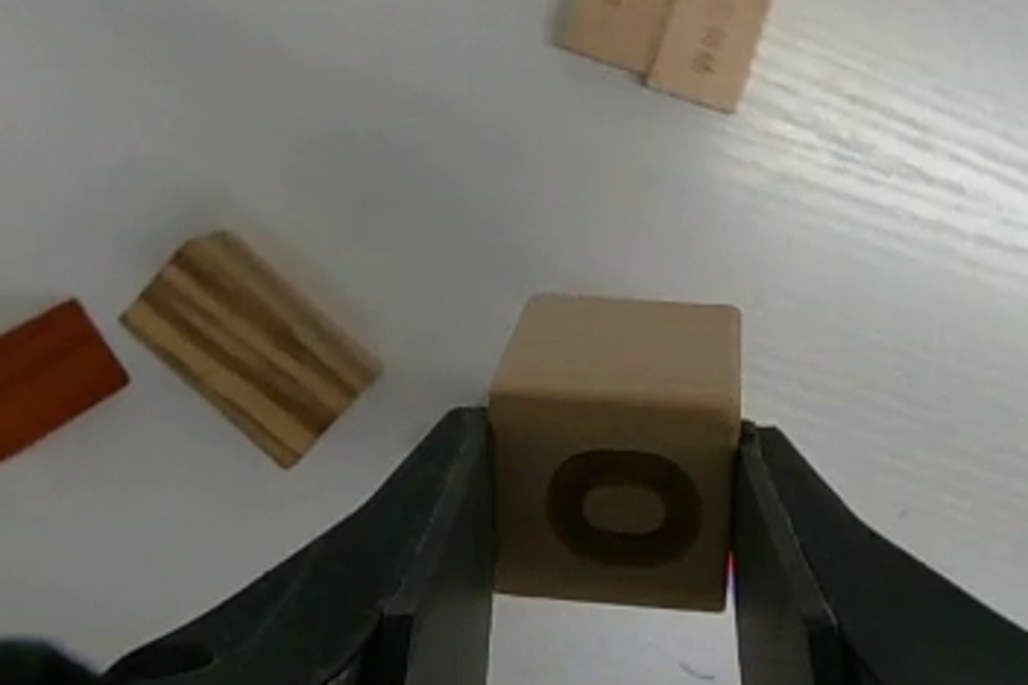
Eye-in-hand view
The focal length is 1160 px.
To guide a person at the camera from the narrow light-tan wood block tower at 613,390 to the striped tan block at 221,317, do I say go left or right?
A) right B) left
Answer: B)
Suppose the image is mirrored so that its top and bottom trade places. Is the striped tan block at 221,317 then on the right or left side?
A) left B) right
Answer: A)
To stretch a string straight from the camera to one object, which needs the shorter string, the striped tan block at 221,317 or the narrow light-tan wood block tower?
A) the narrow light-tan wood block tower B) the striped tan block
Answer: A)
